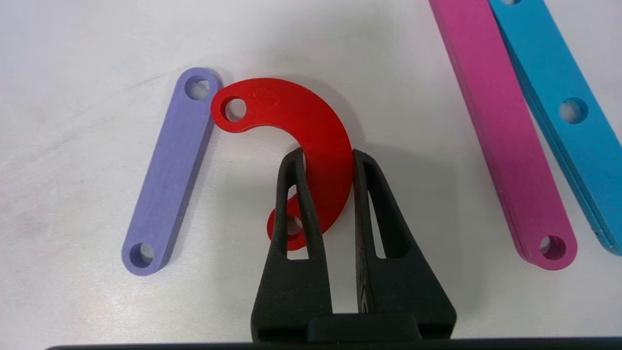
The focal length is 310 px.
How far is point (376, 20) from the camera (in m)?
0.131
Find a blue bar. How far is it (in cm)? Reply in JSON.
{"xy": [563, 111], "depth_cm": 12.0}
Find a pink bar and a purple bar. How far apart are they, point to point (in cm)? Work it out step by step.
Pink bar: at (500, 131), depth ≈ 11.9 cm
Purple bar: at (170, 169), depth ≈ 12.7 cm
Offset across the image ≈ 13.0 cm
Depth offset = 12.7 - 11.9 = 0.8 cm
Distance = sqrt(offset across the image^2 + depth offset^2) = sqrt(13.0^2 + 0.8^2) = 13.0 cm
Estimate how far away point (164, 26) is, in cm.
13.7
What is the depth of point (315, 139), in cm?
11.6
